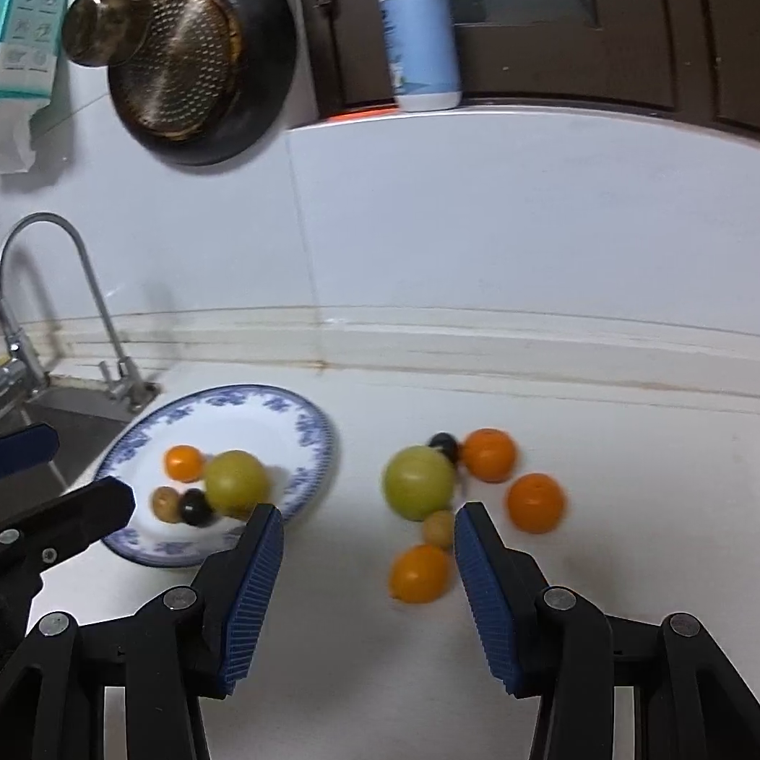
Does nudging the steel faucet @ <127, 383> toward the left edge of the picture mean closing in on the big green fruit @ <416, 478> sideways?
No.
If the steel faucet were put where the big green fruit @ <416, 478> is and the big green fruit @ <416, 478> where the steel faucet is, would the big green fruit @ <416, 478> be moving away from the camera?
Yes.
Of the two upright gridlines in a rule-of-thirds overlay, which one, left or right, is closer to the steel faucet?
Left.
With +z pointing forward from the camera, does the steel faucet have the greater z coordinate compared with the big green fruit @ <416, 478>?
Yes.
